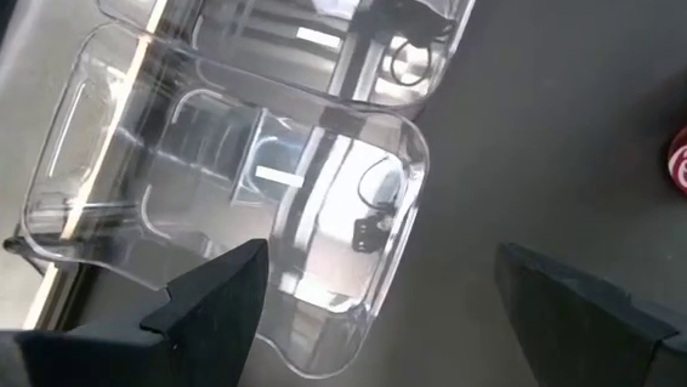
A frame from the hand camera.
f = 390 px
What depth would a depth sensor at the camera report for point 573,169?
0.320 m
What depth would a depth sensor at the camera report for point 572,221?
0.318 m
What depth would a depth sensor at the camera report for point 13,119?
1.408 m
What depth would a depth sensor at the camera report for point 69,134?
0.287 m
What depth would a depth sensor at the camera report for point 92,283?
0.387 m
